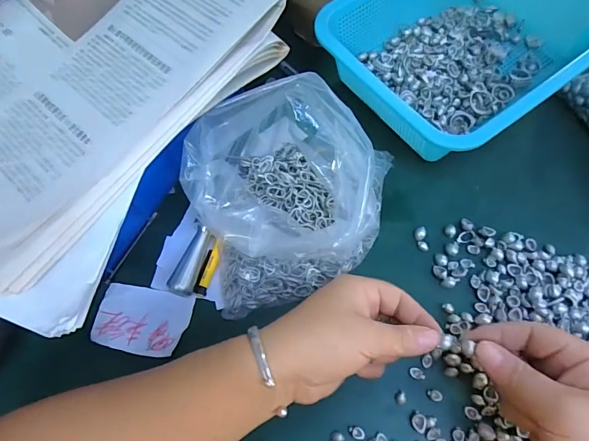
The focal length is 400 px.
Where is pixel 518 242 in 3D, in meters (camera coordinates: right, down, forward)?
(0.195, 0.019, 0.347)

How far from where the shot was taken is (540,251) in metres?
0.34

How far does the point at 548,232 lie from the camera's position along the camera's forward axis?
1.169ft

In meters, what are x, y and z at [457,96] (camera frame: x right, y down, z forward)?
(0.165, -0.125, 0.402)

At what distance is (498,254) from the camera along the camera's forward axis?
0.34 m

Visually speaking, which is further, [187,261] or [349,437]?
[187,261]

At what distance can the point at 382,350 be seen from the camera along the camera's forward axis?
0.24m

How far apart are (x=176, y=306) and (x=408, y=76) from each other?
317 mm

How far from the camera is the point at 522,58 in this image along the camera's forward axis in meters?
0.42

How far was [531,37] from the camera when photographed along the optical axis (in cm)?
43.5

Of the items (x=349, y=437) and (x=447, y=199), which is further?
(x=447, y=199)

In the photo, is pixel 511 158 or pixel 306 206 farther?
pixel 511 158

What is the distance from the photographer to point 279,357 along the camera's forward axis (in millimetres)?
236

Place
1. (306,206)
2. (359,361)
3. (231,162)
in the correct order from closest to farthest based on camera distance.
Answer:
1. (359,361)
2. (306,206)
3. (231,162)

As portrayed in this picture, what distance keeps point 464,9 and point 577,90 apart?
0.496ft

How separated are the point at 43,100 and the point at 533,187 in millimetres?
431

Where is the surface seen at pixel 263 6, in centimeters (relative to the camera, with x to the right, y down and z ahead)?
(-2.3, -15.6, 29.0)

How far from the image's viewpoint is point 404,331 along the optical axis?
25.3 cm

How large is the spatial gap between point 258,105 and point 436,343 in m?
0.23

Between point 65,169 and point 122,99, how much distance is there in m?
0.06

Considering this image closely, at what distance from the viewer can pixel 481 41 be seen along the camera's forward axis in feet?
1.41

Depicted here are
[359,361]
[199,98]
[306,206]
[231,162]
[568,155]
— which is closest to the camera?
[359,361]

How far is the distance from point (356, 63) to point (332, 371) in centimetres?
25.9
